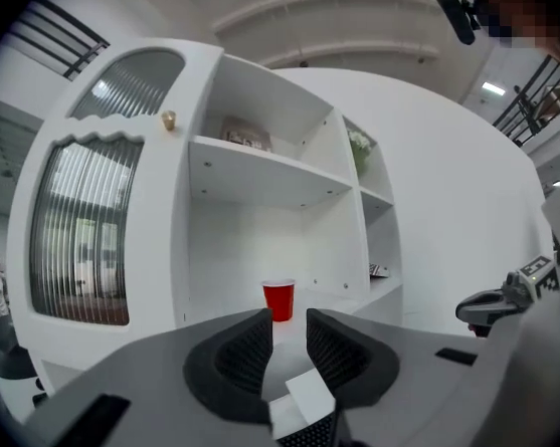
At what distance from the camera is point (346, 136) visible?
0.437m

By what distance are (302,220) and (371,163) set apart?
432 millimetres

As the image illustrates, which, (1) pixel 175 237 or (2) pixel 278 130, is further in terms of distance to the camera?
(2) pixel 278 130

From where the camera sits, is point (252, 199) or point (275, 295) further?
point (252, 199)

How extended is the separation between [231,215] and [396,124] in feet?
2.907

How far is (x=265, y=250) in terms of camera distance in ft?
1.602

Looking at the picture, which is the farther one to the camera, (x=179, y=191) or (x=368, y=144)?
(x=368, y=144)

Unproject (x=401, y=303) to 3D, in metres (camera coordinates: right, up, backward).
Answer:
(0.480, -0.312, -0.448)

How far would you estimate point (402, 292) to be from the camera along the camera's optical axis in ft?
1.494

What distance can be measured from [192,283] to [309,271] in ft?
1.246

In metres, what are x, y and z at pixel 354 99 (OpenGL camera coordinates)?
(0.463, 0.804, -0.771)

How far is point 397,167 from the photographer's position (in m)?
0.609

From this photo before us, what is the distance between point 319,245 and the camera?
49.0cm

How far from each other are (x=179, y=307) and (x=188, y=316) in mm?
126

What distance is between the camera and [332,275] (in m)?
0.428

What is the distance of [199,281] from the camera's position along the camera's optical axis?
37.5cm

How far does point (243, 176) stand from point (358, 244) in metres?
0.325

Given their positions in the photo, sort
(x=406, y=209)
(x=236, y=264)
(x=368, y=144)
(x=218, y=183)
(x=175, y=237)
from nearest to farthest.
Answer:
1. (x=175, y=237)
2. (x=218, y=183)
3. (x=236, y=264)
4. (x=368, y=144)
5. (x=406, y=209)

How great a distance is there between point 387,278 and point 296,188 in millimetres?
481

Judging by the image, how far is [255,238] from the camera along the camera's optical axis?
47.9 centimetres

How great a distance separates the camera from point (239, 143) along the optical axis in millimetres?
444

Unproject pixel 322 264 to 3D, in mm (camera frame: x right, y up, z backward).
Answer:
(138, -134, -471)

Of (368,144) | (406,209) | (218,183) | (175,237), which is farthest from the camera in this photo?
(406,209)
